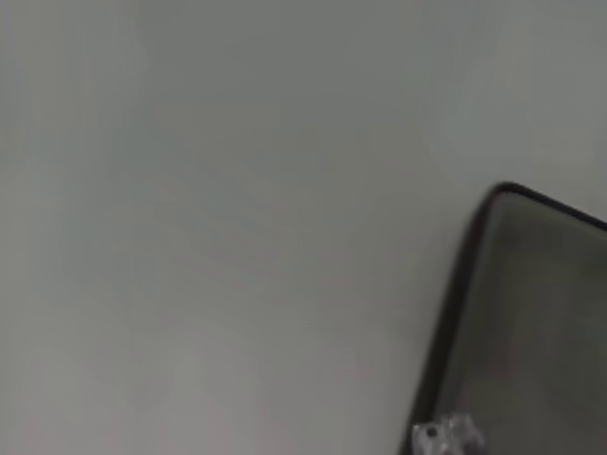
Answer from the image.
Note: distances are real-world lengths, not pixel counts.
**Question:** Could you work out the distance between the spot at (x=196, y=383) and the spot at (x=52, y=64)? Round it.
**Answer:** 0.09 meters

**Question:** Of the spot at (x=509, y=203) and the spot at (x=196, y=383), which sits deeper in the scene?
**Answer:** The spot at (x=509, y=203)

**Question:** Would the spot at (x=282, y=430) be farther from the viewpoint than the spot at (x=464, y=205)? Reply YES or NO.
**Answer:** NO

